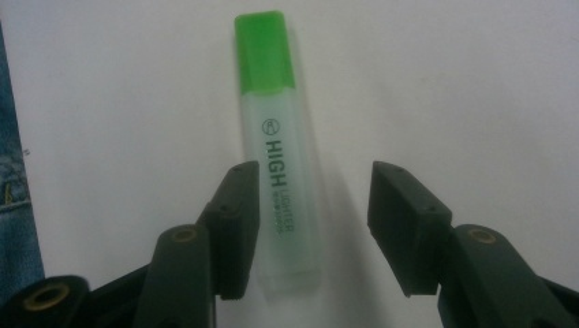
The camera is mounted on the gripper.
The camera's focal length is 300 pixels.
Query: Is point <400, 213> at a shallower depth than point <511, 187>? Answer yes or no.
Result: Yes
Query: how far between point <400, 213> and point <90, 48>
In meters, please. Leave out the unit.
Result: 0.167
Query: Tell me the distance from the viewpoint to point <551, 261>. In meters, please. Leave out the unit.
Result: 0.125
Query: Report the depth value at point <281, 155>. In meters, please. Leave out the unit.
Result: 0.126
Query: What distance separates point <179, 111> from the camera (meters)? Leave out the unit.
Result: 0.143
Query: Which is closer to where the photo was taken from, point <578, 192> or point <90, 48>?
Result: point <578, 192>
